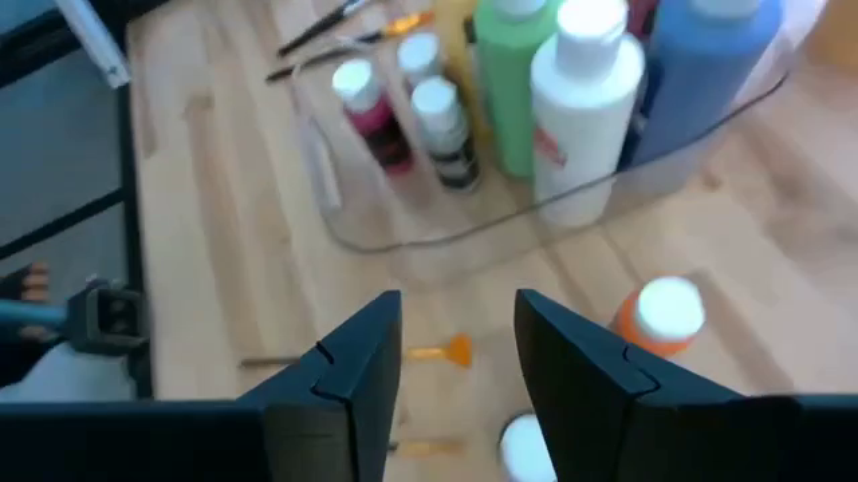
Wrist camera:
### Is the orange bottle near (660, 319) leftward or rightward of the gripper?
right

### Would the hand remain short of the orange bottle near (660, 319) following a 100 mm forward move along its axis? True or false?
False

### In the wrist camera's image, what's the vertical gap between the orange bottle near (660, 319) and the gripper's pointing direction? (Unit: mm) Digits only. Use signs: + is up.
-42

